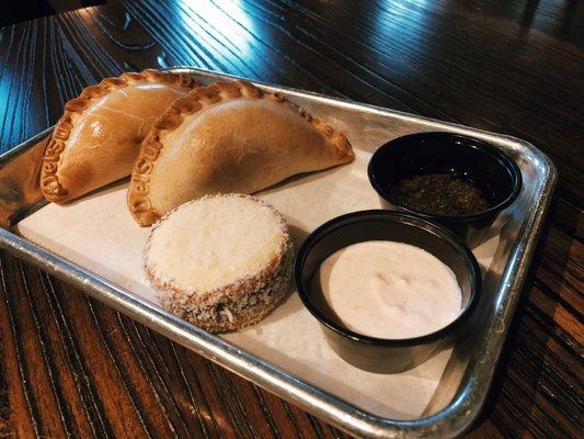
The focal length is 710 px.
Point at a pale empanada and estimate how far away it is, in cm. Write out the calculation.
Position in the image: (227, 147)
Endpoints: (133, 173), (328, 125)
Size in the image = sqrt((328 - 133)^2 + (173 - 125)^2) = 201 px
True size: about 10.4 cm
Distance from the camera = focal length * true size / size in the image = 710 * 10.4 / 201 = 36.7 cm
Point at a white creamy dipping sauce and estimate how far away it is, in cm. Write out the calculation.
Position in the image: (389, 290)
Endpoints: (316, 276), (460, 303)
Size in the image = sqrt((460 - 316)^2 + (303 - 276)^2) = 147 px
True size: about 6.1 cm
Distance from the camera = focal length * true size / size in the image = 710 * 6.1 / 147 = 29.5 cm
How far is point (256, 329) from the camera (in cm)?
30.6
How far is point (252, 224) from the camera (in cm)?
31.6
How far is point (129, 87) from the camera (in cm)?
39.0
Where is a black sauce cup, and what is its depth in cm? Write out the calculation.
Position in the image: (384, 232)
Endpoints: (296, 262), (473, 306)
Size in the image = sqrt((473 - 296)^2 + (306 - 262)^2) = 182 px
True size: about 7.6 cm
Distance from the camera = focal length * true size / size in the image = 710 * 7.6 / 182 = 29.6 cm
